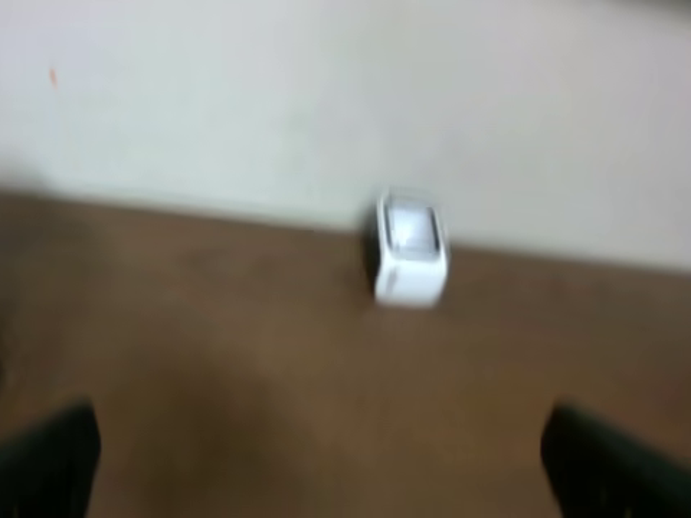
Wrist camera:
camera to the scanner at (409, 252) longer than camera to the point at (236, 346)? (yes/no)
Yes
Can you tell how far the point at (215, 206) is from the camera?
63.9 centimeters
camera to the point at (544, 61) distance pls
55.6 centimeters
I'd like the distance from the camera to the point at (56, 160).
56.5 centimeters
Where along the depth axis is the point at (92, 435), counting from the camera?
9.2 centimeters
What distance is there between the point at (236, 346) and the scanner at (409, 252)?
23.6 centimeters
